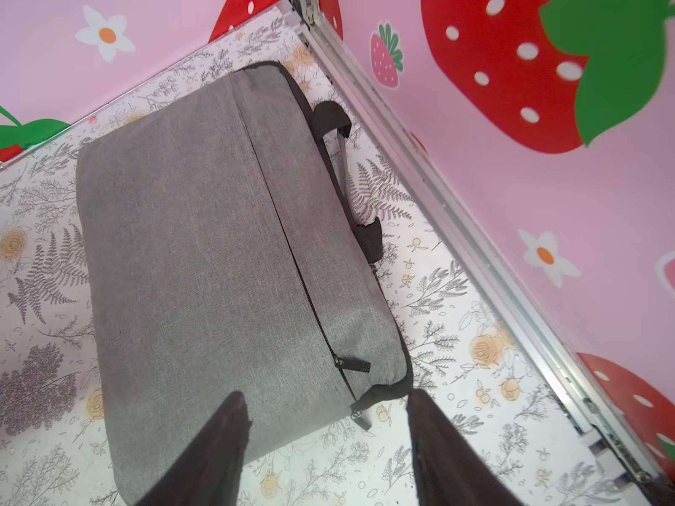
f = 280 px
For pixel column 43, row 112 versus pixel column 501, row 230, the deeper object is pixel column 43, row 112.
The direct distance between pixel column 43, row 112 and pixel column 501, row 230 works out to 24.0 inches.
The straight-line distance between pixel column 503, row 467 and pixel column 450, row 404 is 2.6 inches.
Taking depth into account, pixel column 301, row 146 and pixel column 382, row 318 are 7.1 inches apart.
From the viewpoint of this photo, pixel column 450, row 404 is 11.5 inches away.
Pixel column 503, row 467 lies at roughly 10.9 inches from the camera.
